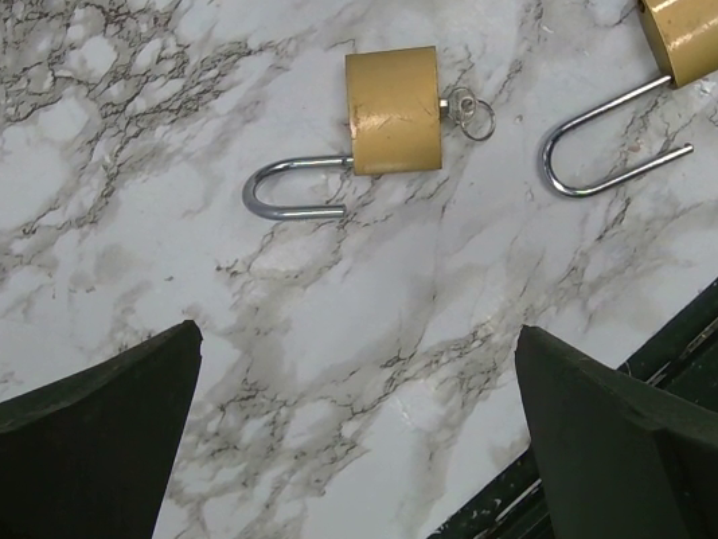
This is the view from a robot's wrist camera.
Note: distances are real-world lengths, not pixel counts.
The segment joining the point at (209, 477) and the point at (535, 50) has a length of 34 centimeters.
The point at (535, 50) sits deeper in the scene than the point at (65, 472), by 21 centimeters.
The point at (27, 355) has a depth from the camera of 36 centimeters.
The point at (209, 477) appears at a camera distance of 36 centimeters.
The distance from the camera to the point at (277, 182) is 32 centimeters.
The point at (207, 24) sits 31 centimeters from the camera.
